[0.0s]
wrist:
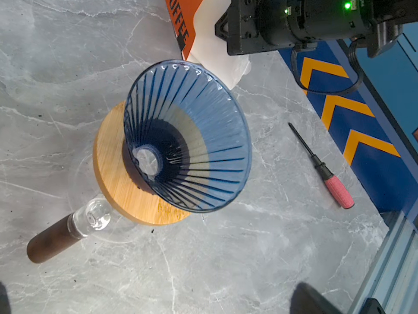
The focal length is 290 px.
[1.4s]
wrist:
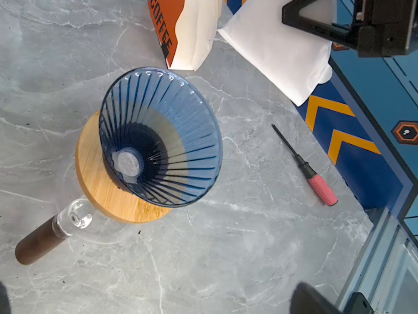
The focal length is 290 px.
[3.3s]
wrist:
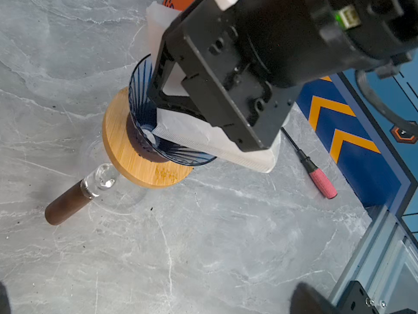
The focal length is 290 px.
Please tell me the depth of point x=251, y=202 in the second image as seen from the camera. 47.1 cm
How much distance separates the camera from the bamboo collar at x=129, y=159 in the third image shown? 24.9 cm
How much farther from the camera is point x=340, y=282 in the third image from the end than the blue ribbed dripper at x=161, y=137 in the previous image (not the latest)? 25.9 cm
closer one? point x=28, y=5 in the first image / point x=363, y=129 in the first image point x=28, y=5 in the first image
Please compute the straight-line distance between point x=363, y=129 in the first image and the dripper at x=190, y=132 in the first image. 51.7 cm
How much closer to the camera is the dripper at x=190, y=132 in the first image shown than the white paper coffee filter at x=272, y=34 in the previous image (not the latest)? 6.4 cm
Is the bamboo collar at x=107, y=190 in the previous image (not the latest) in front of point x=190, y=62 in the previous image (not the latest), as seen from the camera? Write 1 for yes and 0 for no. 1
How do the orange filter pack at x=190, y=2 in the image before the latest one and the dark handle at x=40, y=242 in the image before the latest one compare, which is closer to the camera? the dark handle
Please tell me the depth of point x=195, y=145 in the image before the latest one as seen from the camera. 23.4 cm
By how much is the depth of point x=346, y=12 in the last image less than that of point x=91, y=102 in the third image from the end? 22.3 cm
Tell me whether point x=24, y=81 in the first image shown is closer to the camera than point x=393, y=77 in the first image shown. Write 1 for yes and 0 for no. 1
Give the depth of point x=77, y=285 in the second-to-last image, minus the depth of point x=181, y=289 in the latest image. -8.3 cm
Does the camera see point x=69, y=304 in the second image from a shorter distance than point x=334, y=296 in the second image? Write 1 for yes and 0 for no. 1
